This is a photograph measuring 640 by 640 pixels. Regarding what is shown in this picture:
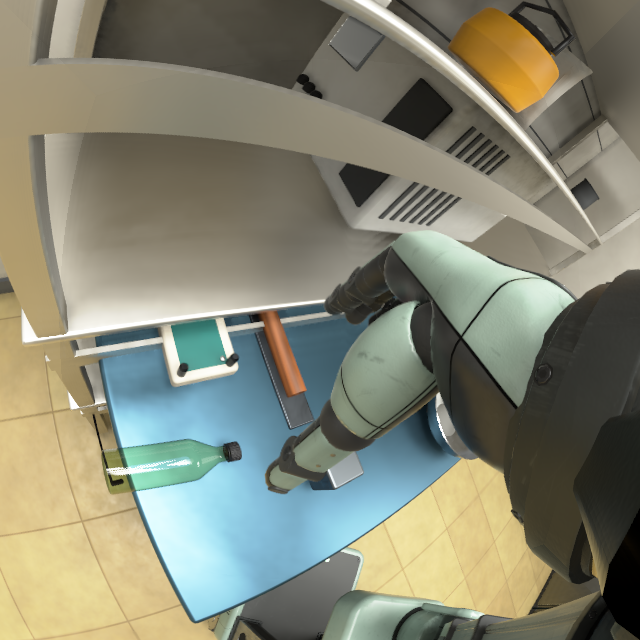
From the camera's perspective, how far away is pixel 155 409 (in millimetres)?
490

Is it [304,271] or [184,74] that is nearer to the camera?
[184,74]

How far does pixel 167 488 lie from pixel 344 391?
0.49m

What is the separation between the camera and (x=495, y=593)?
1.66 m

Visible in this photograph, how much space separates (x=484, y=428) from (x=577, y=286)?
319.2 cm

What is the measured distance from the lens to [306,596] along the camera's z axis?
0.95 m

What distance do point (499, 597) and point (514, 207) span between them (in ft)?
9.23

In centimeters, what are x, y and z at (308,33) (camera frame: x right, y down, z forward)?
(-3.3, -81.6, 69.7)

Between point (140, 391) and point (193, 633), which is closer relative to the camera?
point (140, 391)

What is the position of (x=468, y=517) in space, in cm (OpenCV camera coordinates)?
(103.4, 137.5, 186.6)

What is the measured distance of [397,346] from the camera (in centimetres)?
8.8

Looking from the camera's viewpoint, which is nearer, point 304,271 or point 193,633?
point 304,271

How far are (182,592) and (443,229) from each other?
3.508 feet

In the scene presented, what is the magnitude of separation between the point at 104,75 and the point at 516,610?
11.492ft

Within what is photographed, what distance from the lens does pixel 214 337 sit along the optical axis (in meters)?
0.57

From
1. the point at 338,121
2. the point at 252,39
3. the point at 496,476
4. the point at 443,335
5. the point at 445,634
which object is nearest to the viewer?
the point at 443,335

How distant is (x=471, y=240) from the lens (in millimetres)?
1103

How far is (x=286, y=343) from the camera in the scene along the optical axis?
63.6 centimetres

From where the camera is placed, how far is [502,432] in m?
0.06

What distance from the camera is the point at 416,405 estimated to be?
94 millimetres

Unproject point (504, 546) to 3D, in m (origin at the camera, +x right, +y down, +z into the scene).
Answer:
(1.467, 1.801, 1.917)

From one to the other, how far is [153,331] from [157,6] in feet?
2.54

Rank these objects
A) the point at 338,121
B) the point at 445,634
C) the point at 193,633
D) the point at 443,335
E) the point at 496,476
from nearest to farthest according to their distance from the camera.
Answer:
the point at 443,335 → the point at 338,121 → the point at 445,634 → the point at 193,633 → the point at 496,476
